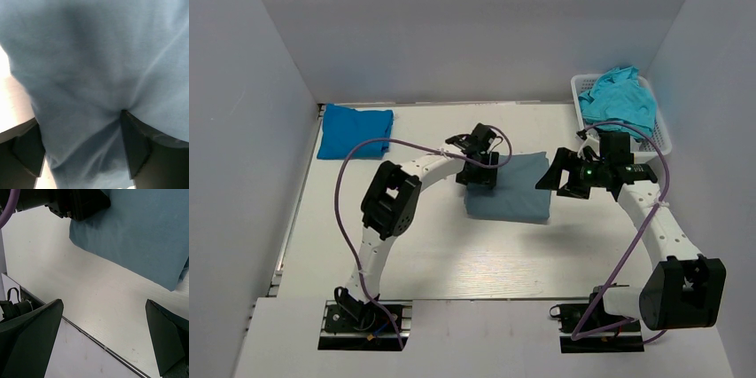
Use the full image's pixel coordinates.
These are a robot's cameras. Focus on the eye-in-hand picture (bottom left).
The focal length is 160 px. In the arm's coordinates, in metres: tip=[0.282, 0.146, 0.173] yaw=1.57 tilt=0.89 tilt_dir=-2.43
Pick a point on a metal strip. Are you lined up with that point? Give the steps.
Metal strip: at (102, 346)
Going straight down, the gripper lands at: (159, 279)
Gap right in the image ≈ -0.150 m
Gap up in the image ≈ -0.213 m
Image right, in the arm's axes = (cos(yaw), sin(yaw)) = (cos(1.57), sin(1.57)) = (0.001, 1.000)
Image up, in the arm's axes = (-sin(yaw), cos(yaw)) = (-1.000, 0.001)
Move = gap right × image right + gap up × image up = -0.150 × (0.001, 1.000) + (-0.213) × (-1.000, 0.001) = (0.213, -0.150) m
Target = tip + move = (0.282, 0.146) + (0.213, -0.150) = (0.495, -0.004) m
Length of the move = √(0.213² + (-0.150)²) = 0.261 m
Lined up (within 0.02 m)? 0.261 ≥ 0.02, so no
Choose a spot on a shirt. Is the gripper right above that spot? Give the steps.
Shirt: at (150, 231)
Going straight down, the gripper lands at: (159, 279)
Gap right in the image ≈ -0.021 m
Gap up in the image ≈ 0.075 m
Image right, in the arm's axes = (cos(yaw), sin(yaw)) = (cos(1.57), sin(1.57)) = (0.001, 1.000)
Image up, in the arm's axes = (-sin(yaw), cos(yaw)) = (-1.000, 0.001)
Move = gap right × image right + gap up × image up = -0.021 × (0.001, 1.000) + 0.075 × (-1.000, 0.001) = (-0.075, -0.021) m
Target = tip + move = (0.282, 0.146) + (-0.075, -0.021) = (0.207, 0.125) m
Length of the move = √((-0.075)² + (-0.021)²) = 0.078 m
Lined up (within 0.02 m)? 0.078 ≥ 0.02, so no
